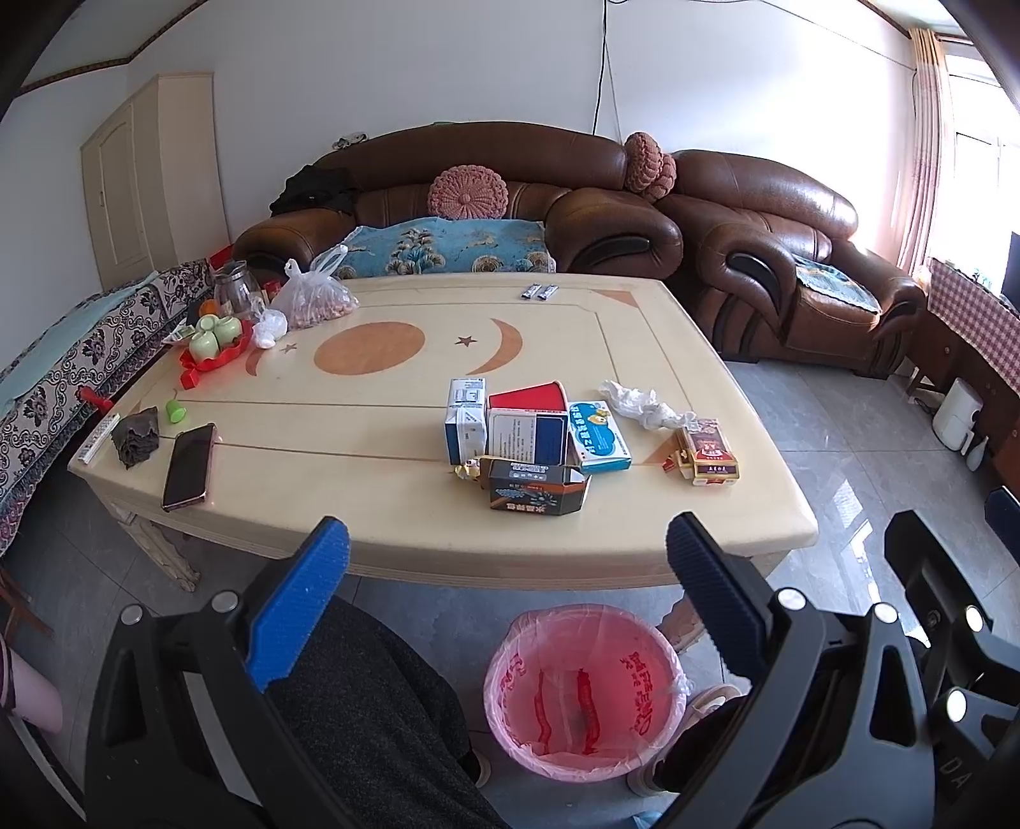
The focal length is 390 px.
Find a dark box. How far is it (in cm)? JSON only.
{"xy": [518, 488], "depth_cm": 36.4}
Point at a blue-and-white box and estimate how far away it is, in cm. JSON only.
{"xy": [465, 404], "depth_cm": 42.3}
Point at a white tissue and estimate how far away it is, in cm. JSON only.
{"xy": [635, 404], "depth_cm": 51.2}
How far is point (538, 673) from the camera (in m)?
0.586
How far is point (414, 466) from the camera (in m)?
0.443
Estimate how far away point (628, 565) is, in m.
0.355
